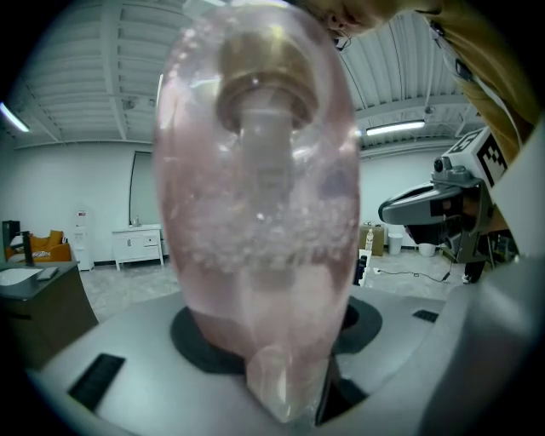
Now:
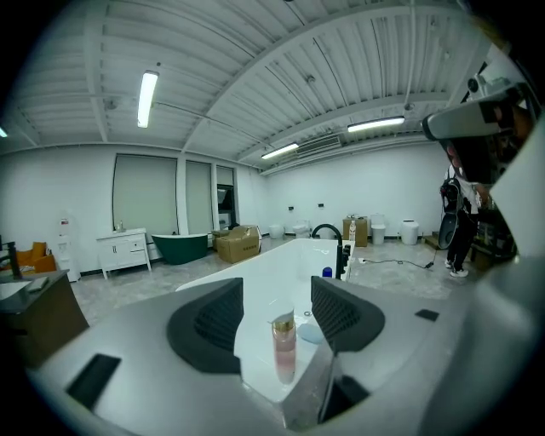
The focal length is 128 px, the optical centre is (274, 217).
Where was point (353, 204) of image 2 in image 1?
[370, 211]
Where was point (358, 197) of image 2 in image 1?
[376, 204]
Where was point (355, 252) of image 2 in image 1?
[371, 262]
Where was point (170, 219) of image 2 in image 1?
hidden
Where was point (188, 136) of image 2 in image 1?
hidden
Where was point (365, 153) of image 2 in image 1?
[384, 158]
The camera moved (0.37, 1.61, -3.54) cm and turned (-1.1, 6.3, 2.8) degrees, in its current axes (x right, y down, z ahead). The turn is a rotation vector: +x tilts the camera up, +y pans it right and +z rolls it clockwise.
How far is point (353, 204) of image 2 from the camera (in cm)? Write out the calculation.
Same point in image 1: (370, 211)
Lens distortion: too large to triangulate
Depth by eye ≈ 338.8 cm
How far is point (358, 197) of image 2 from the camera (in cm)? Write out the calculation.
Same point in image 1: (376, 204)
Lens distortion: too large to triangulate
Depth by eye ≈ 327.8 cm
